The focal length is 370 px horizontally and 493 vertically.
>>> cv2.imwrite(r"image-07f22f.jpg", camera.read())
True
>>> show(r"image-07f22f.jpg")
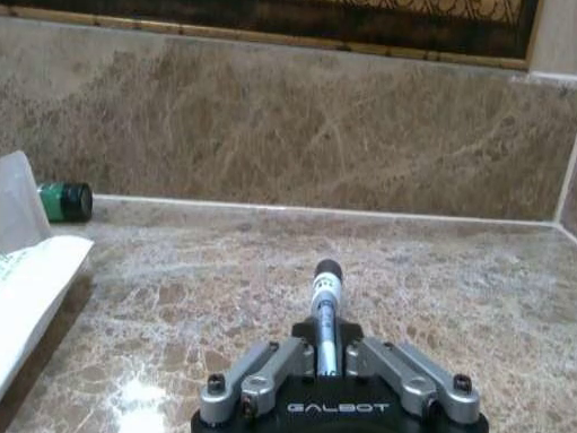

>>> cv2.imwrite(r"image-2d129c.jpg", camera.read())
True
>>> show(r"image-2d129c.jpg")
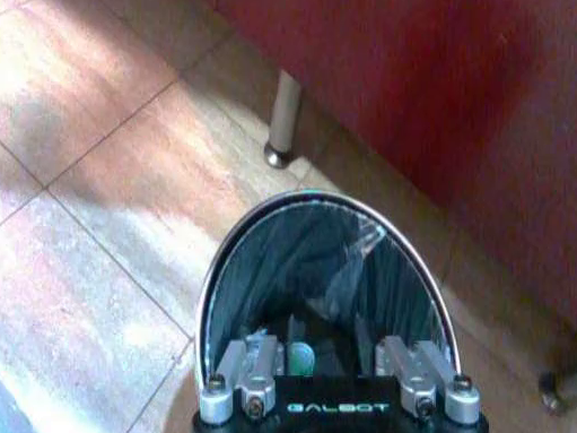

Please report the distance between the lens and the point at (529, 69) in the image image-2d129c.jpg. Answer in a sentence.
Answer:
Relative to the camera, the point at (529, 69) in the image image-2d129c.jpg sits at a depth of 0.380 m.
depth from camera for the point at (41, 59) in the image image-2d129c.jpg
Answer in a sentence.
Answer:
Relative to the camera, the point at (41, 59) in the image image-2d129c.jpg sits at a depth of 0.774 m.
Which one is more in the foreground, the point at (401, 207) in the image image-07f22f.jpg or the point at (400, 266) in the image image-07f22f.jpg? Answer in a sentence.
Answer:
Weighing the point at (401, 207) in the image image-07f22f.jpg against the point at (400, 266) in the image image-07f22f.jpg for camera distance, the nearer is the point at (400, 266) in the image image-07f22f.jpg.
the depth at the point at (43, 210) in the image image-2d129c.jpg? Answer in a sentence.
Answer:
The depth of the point at (43, 210) in the image image-2d129c.jpg is 0.644 m.
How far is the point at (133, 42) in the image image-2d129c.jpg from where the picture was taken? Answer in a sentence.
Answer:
The point at (133, 42) in the image image-2d129c.jpg has a depth from the camera of 0.839 m.
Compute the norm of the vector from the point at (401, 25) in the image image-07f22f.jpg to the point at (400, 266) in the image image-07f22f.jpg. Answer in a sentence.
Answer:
As the crow flies, the point at (401, 25) in the image image-07f22f.jpg to the point at (400, 266) in the image image-07f22f.jpg is 0.163 m.
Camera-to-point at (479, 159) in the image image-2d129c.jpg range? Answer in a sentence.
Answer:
The depth at the point at (479, 159) in the image image-2d129c.jpg is 0.461 m.
